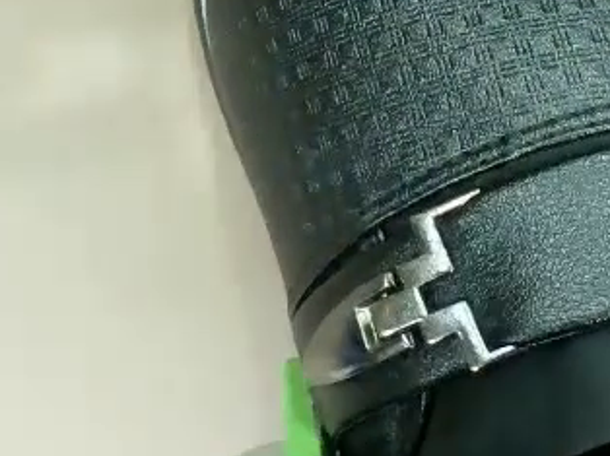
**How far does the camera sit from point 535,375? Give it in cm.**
8.8cm

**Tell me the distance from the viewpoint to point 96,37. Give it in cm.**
14.1cm

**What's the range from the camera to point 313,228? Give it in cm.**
10.9cm

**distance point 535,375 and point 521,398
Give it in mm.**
4mm

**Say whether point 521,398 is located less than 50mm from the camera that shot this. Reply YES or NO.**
NO

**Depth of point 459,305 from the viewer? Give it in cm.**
9.2cm

